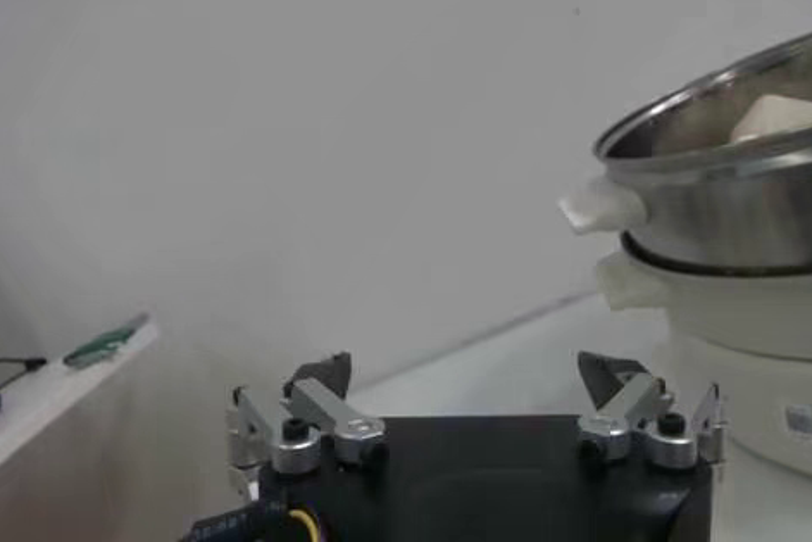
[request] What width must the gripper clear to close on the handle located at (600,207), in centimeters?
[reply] Looks like 4.3 cm.
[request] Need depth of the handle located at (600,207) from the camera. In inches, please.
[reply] Its depth is about 14.2 in.
